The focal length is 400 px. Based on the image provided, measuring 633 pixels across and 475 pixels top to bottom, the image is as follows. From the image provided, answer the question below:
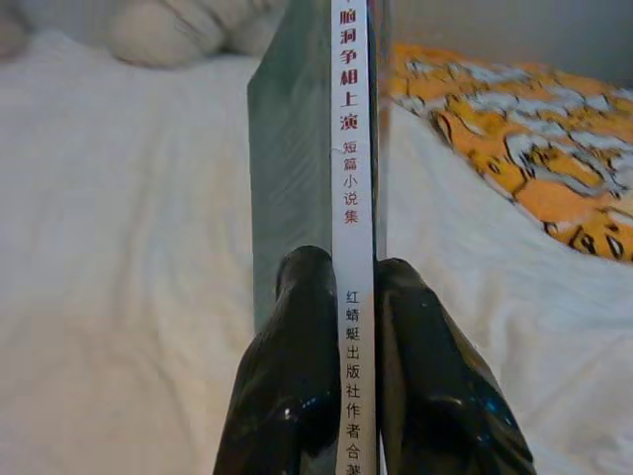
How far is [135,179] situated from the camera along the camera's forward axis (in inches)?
18.88

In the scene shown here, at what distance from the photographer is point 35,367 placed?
26.8cm

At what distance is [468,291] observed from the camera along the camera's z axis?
0.37m

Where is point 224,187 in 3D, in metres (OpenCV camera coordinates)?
(-0.115, -0.061, 0.484)

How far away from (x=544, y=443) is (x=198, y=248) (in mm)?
314

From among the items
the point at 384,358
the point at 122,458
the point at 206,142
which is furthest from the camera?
the point at 206,142

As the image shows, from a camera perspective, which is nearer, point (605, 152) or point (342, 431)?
point (342, 431)

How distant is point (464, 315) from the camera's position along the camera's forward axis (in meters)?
0.34

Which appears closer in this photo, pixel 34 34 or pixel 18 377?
pixel 18 377

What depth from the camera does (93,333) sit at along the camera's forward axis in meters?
0.29

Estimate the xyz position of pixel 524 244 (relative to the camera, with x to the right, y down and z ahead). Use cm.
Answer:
(22.5, 0.7, 44.1)

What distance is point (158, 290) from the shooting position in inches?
13.21

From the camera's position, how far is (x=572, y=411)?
276 millimetres

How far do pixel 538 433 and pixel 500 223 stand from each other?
0.881ft

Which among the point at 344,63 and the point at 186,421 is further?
the point at 186,421

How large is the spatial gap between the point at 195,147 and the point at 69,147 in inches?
6.27

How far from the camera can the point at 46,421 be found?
240mm

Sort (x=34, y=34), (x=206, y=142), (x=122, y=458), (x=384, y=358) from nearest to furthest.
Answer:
1. (x=384, y=358)
2. (x=122, y=458)
3. (x=206, y=142)
4. (x=34, y=34)

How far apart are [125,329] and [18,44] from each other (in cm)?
91.2

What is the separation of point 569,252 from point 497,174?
0.16m

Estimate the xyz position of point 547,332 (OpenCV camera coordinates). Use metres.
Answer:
(0.189, 0.078, 0.333)

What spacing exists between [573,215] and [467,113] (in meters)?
0.35

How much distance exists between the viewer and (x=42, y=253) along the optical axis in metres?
0.36
